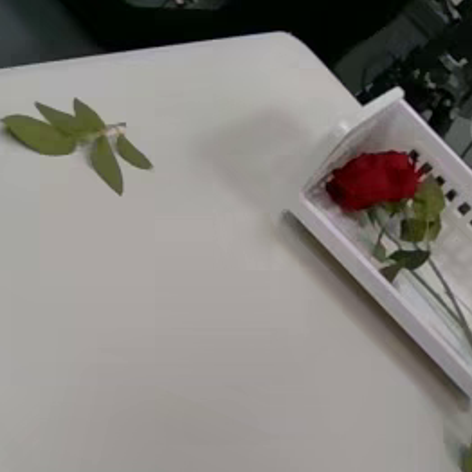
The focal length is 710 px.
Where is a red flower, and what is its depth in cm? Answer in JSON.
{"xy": [375, 177], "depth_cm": 85.7}
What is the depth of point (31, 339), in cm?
49.9
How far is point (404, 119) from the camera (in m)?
0.948
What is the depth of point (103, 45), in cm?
222.1
